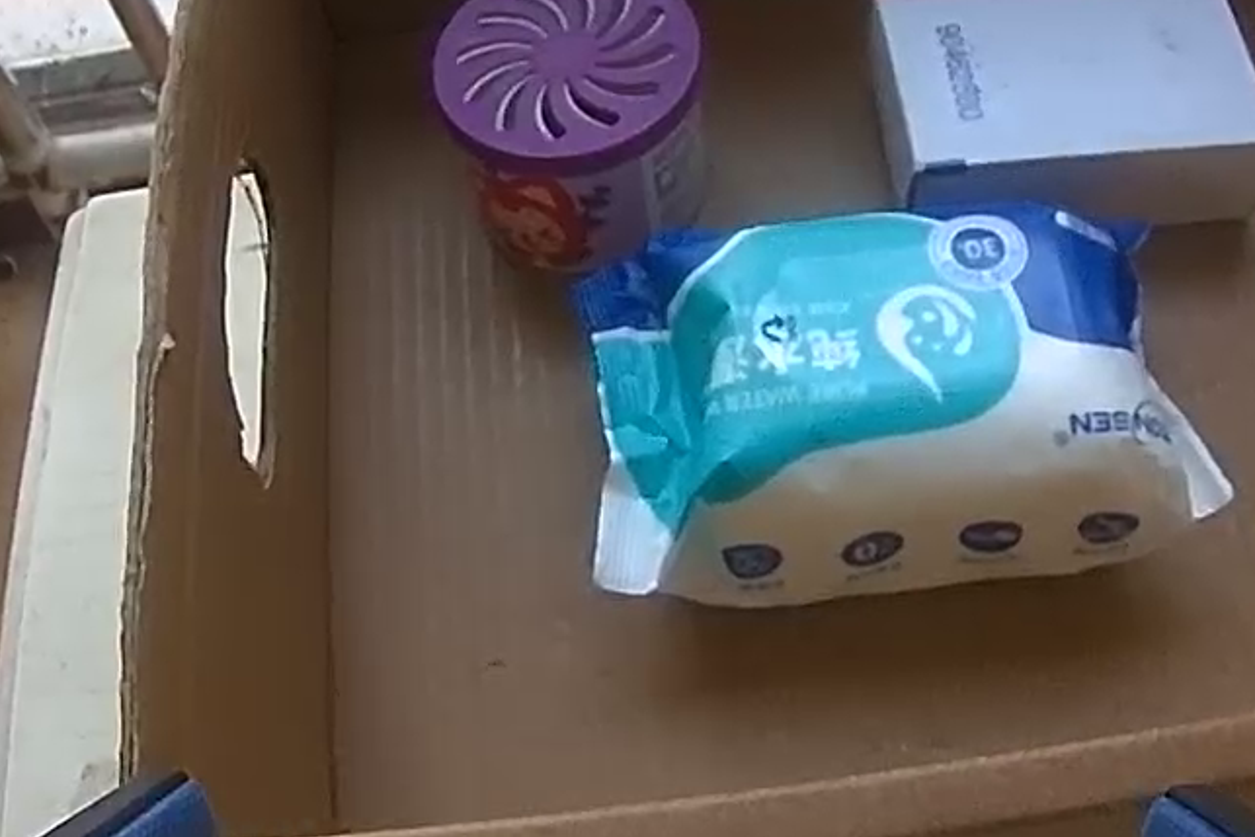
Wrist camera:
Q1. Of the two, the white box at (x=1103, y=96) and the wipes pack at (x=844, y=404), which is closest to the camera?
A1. The wipes pack.

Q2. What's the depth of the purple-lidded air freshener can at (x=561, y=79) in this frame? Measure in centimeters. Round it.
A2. 32 cm.

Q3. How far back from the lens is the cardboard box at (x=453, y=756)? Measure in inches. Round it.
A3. 12 in.

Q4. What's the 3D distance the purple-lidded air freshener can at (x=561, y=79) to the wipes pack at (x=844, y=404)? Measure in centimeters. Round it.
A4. 11 cm.

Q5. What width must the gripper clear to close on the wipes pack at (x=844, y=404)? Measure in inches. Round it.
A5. 3 in.

